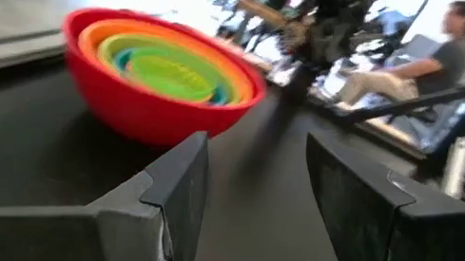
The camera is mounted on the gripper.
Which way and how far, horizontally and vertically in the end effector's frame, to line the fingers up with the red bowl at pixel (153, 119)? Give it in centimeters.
The sideways and vertical offset from the gripper's axis to the red bowl at pixel (153, 119) is 9.1 centimetres to the left and 8.1 centimetres down.
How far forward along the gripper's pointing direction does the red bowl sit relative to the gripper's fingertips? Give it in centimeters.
Around 20.0 centimetres forward.
